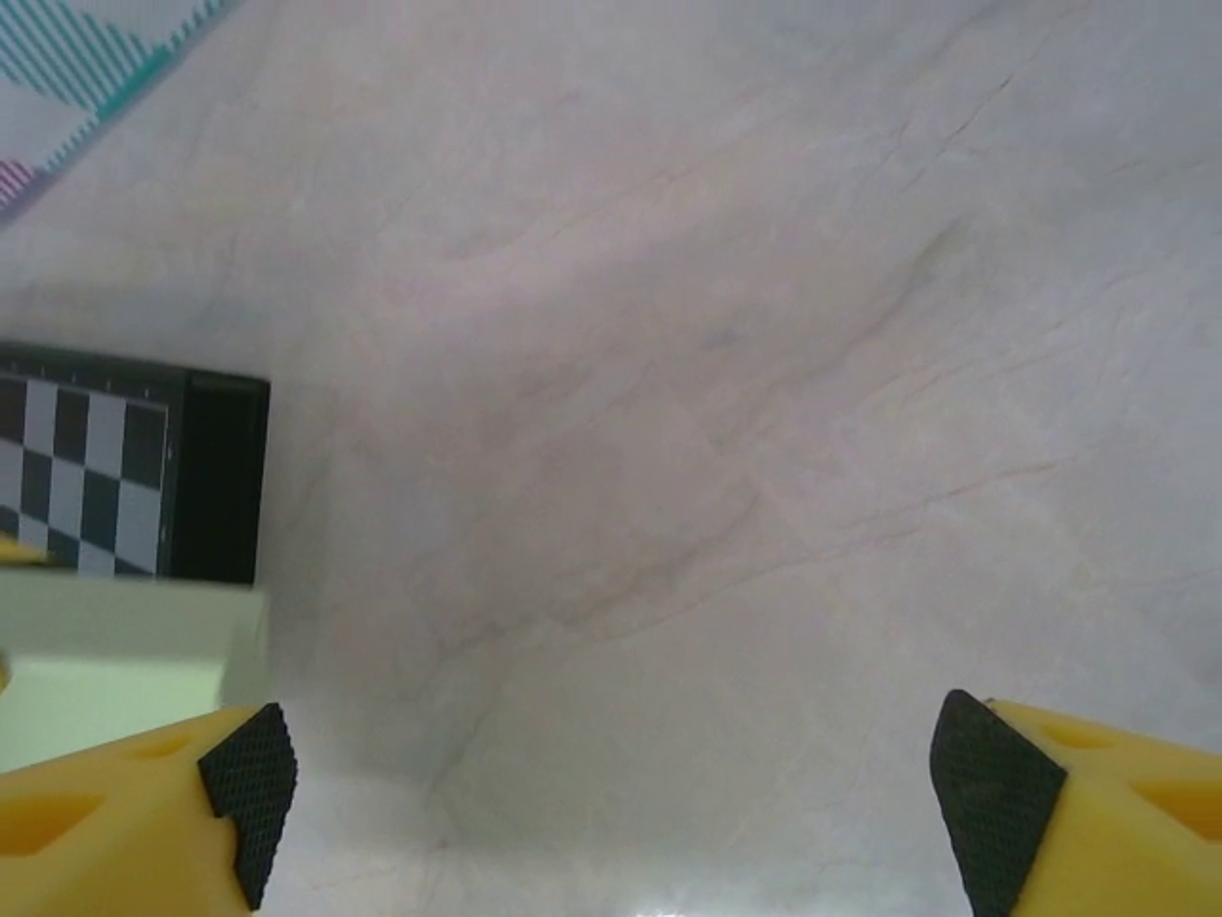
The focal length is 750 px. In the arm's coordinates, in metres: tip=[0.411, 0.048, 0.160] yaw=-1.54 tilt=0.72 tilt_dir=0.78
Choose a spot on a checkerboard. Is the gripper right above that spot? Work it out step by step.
Checkerboard: at (86, 453)
Where the gripper would land: (873, 598)
Offset right in the image ≈ -0.394 m
Offset up in the image ≈ 0.057 m
Image right, in the arm's axes = (cos(yaw), sin(yaw)) = (cos(-1.54), sin(-1.54)) = (0.031, -1.000)
Image up, in the arm's axes = (-sin(yaw), cos(yaw)) = (1.000, 0.031)
Move = offset right · image right + offset up · image up = -0.394 · (0.031, -1.000) + 0.057 · (1.000, 0.031) = (0.045, 0.396) m
Goal = tip + move = (0.411, 0.048) + (0.045, 0.396) = (0.456, 0.444) m
Distance to move = √(0.045² + 0.396²) = 0.399 m
Lined up (within 0.02 m)? 0.399 ≥ 0.02, so no
